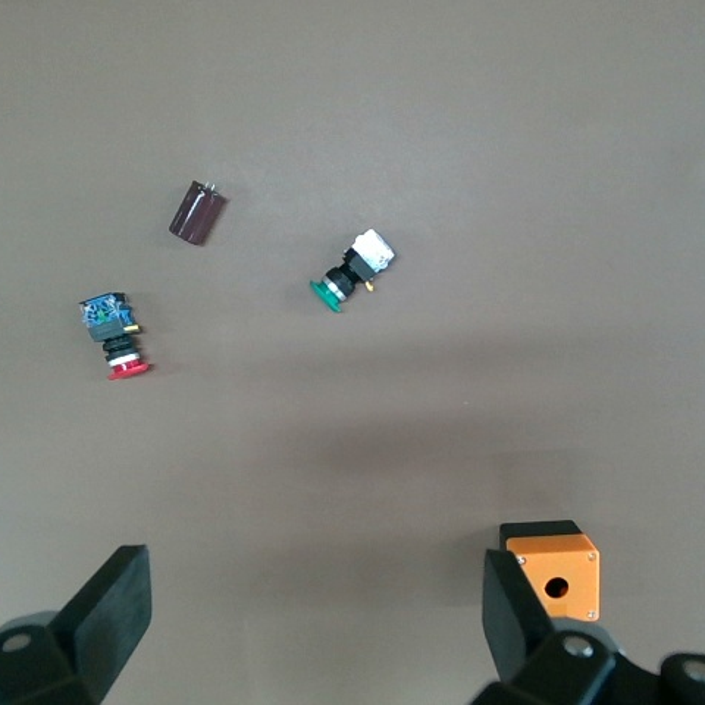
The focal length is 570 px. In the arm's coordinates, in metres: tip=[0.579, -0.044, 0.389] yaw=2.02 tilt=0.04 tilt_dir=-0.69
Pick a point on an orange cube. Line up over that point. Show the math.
Orange cube: at (554, 573)
Spot straight below the gripper: (357, 363)
Gap right in the image ≈ 0.180 m
Gap up in the image ≈ -0.191 m
Image right, in the arm's axes = (cos(yaw), sin(yaw)) = (cos(2.02), sin(2.02)) = (-0.434, 0.901)
Image up, in the arm's axes = (-sin(yaw), cos(yaw)) = (-0.901, -0.434)
Move = gap right × image right + gap up × image up = 0.180 × (-0.434, 0.901) + (-0.191) × (-0.901, -0.434) = (0.094, 0.245) m
Goal = tip + move = (0.579, -0.044) + (0.094, 0.245) = (0.673, 0.201) m
Distance to move = √(0.094² + 0.245²) = 0.262 m
Lined up before the move (within 0.02 m)? 0.262 ≥ 0.02, so no
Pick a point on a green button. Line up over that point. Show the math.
Green button: at (351, 275)
Spot straight below the gripper: (357, 363)
Gap right in the image ≈ -0.003 m
Gap up in the image ≈ 0.084 m
Image right, in the arm's axes = (cos(yaw), sin(yaw)) = (cos(2.02), sin(2.02)) = (-0.434, 0.901)
Image up, in the arm's axes = (-sin(yaw), cos(yaw)) = (-0.901, -0.434)
Move = gap right × image right + gap up × image up = -0.003 × (-0.434, 0.901) + 0.084 × (-0.901, -0.434) = (-0.074, -0.039) m
Goal = tip + move = (0.579, -0.044) + (-0.074, -0.039) = (0.505, -0.083) m
Distance to move = √((-0.074)² + (-0.039)²) = 0.084 m
Lined up before the move (within 0.02 m)? 0.084 ≥ 0.02, so no
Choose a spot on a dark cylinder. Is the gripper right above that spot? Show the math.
Dark cylinder: at (197, 215)
Spot straight below the gripper: (357, 363)
Gap right in the image ≈ -0.141 m
Gap up in the image ≈ 0.140 m
Image right, in the arm's axes = (cos(yaw), sin(yaw)) = (cos(2.02), sin(2.02)) = (-0.434, 0.901)
Image up, in the arm's axes = (-sin(yaw), cos(yaw)) = (-0.901, -0.434)
Move = gap right × image right + gap up × image up = -0.141 × (-0.434, 0.901) + 0.140 × (-0.901, -0.434) = (-0.065, -0.188) m
Goal = tip + move = (0.579, -0.044) + (-0.065, -0.188) = (0.514, -0.232) m
Distance to move = √((-0.065)² + (-0.188)²) = 0.199 m
Lined up (within 0.02 m)? 0.199 ≥ 0.02, so no
